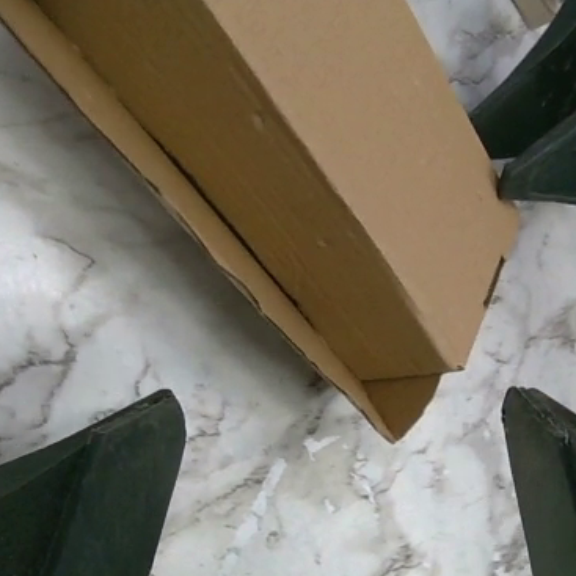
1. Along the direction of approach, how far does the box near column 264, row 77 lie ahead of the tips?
7.7 centimetres.
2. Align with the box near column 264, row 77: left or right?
Left.
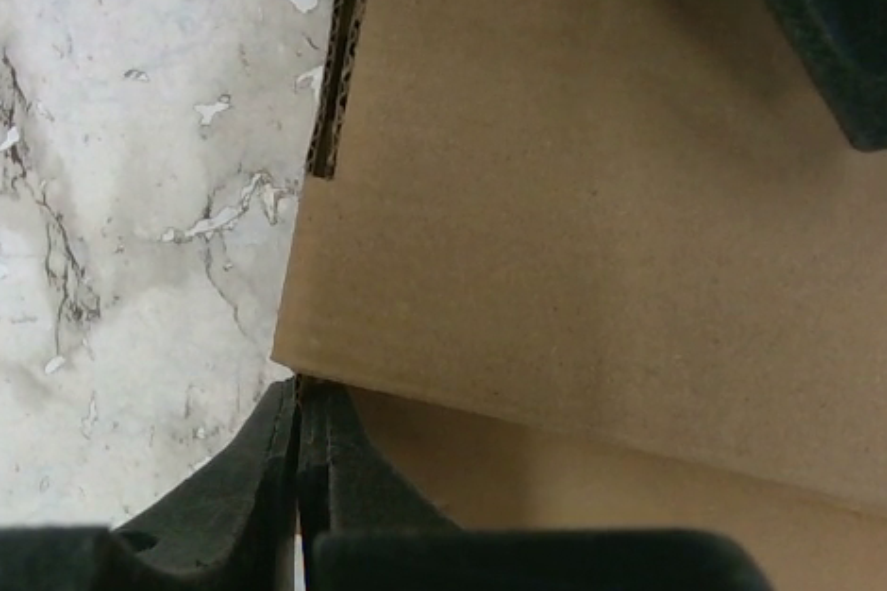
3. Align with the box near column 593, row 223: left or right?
Right.
